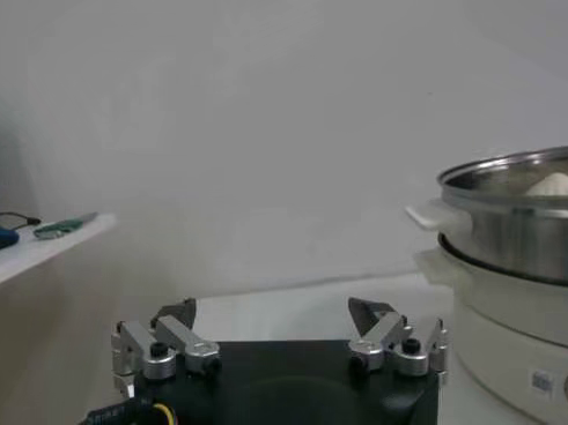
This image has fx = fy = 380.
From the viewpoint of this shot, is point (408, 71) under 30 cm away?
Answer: No.
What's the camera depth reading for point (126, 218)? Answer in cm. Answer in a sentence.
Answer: I'd estimate 74.4 cm.
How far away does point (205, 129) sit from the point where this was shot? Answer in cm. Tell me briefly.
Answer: Approximately 69.9 cm.
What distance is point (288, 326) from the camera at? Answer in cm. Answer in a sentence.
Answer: I'd say 60.5 cm.
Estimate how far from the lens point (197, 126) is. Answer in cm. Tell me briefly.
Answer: Somewhere near 69.8 cm.
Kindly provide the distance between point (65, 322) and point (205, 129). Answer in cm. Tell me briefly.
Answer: 53.1 cm or so.
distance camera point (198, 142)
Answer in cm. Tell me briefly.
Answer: About 70.5 cm.
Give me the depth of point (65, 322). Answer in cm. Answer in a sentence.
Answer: That's 79.8 cm.
